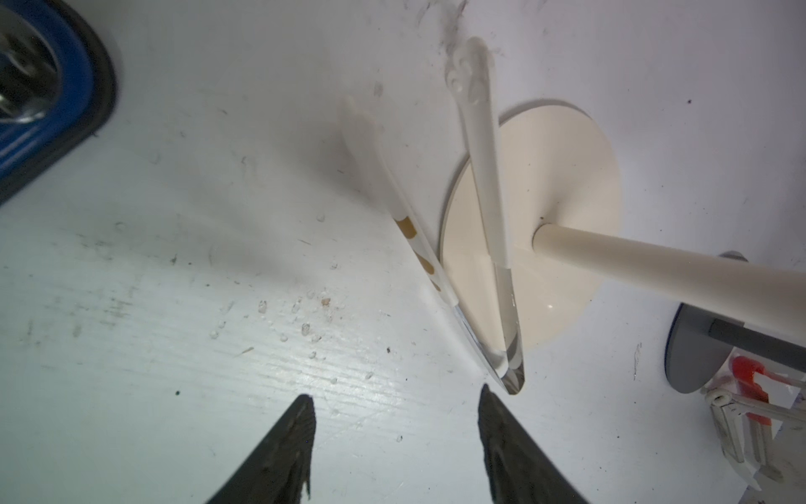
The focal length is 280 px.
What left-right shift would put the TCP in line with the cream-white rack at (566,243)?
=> 9.0 centimetres to the right
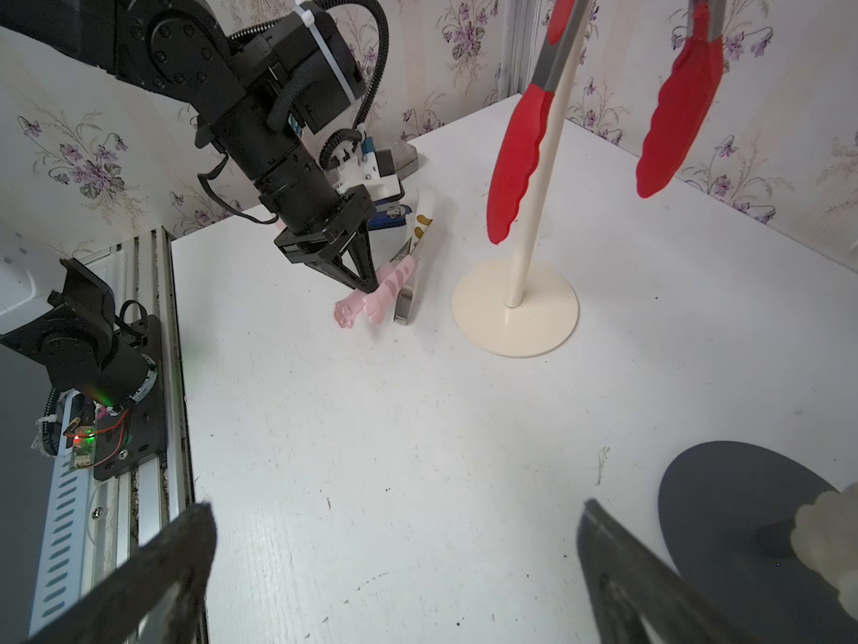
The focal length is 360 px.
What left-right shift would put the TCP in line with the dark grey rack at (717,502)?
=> 25.5 centimetres to the right
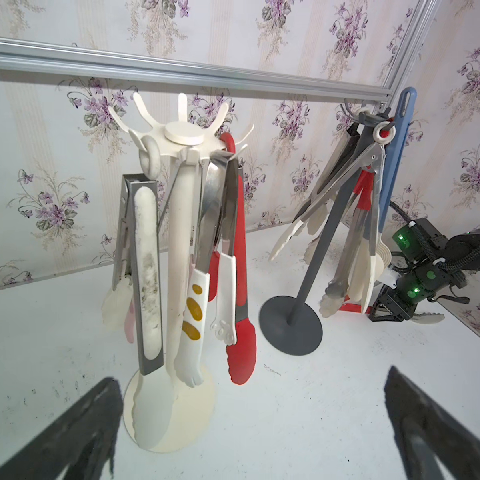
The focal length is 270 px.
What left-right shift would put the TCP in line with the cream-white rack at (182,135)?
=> 4.7 centimetres to the left
